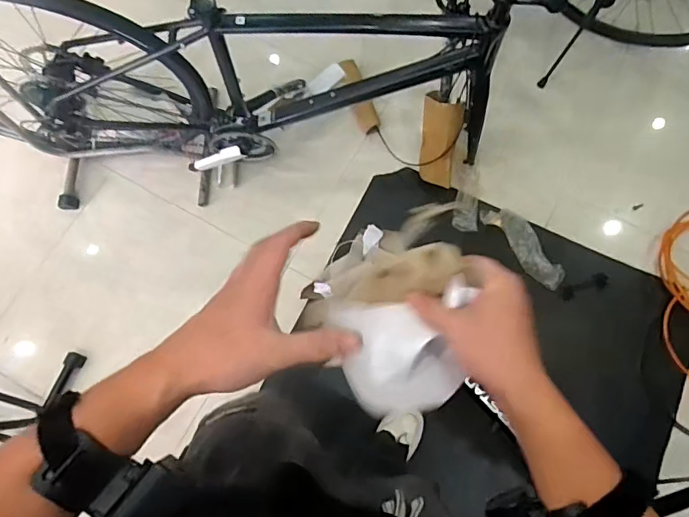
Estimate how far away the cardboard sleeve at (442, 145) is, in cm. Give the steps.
Opposite edges: (436, 91), (427, 182)
Actual span: about 25.5 cm
Span in pixels = sqrt((436 - 427)^2 + (182 - 91)^2) = 91 px
Focal length: about 500 px
Distance from the camera = focal length * actual span / span in pixels = 500 * 25.5 / 91 = 140.1 cm
